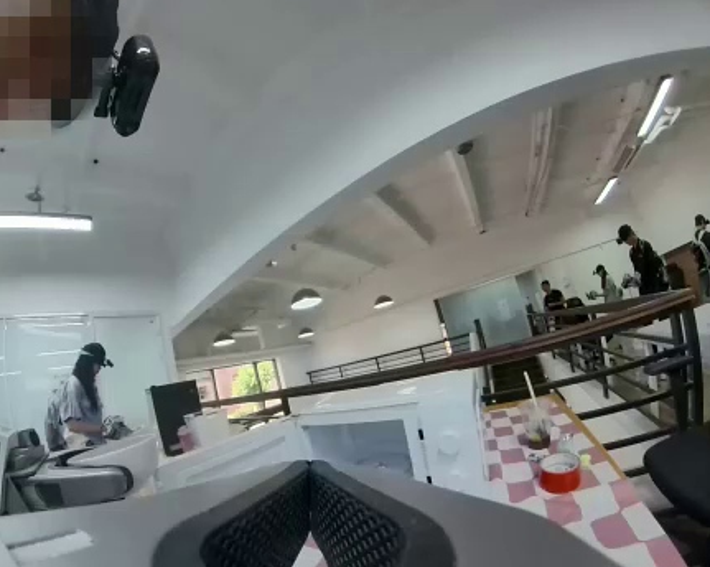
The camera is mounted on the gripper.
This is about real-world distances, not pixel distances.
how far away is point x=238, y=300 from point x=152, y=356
Approx. 9.8 ft
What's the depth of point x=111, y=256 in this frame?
Approx. 8.7 ft
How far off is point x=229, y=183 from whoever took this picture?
Approx. 8.0 ft
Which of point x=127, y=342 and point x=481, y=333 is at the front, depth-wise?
Point x=127, y=342
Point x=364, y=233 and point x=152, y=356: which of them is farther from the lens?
Point x=364, y=233
